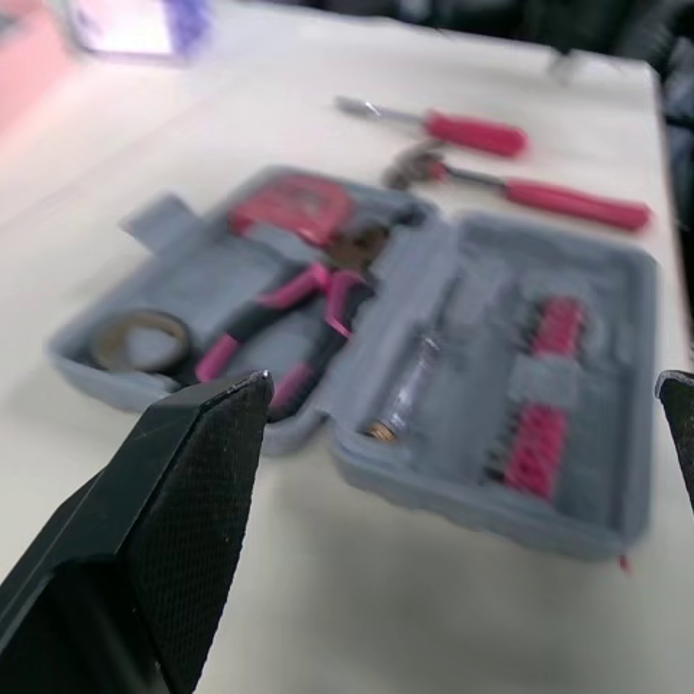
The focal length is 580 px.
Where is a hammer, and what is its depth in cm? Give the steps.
Pixel: (420, 165)
Endpoints: (395, 161), (647, 207)
Apparent span = sqrt((647 - 395)^2 + (207 - 161)^2) = 256 px
Physical span: about 18.0 cm
Distance = focal length * physical span / apparent span = 580 * 18.0 / 256 = 40.8 cm
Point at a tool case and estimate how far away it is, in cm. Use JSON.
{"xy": [522, 444], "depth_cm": 22.1}
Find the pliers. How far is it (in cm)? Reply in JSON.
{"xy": [340, 278], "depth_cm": 29.0}
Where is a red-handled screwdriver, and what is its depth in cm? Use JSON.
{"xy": [496, 138], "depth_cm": 45.2}
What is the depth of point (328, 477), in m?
0.217
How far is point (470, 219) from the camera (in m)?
0.346
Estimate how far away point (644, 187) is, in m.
0.430
